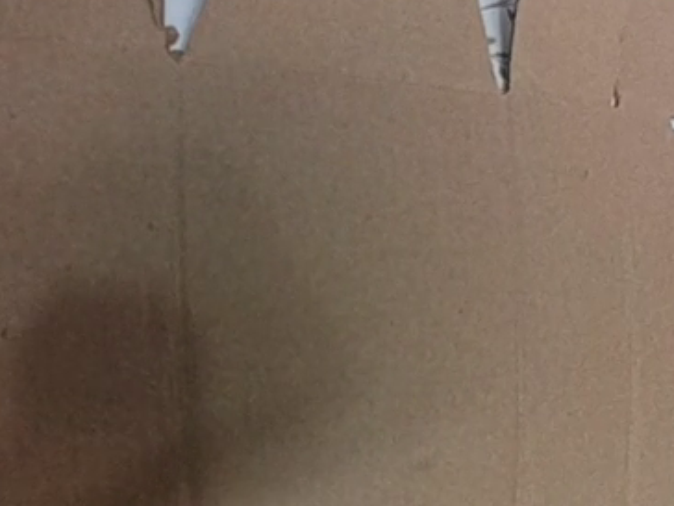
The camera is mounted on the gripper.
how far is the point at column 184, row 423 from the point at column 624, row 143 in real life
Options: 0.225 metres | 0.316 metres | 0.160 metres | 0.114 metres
0.160 metres
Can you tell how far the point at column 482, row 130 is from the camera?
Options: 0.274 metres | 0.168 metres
0.168 metres
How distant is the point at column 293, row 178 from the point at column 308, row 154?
0.007 metres
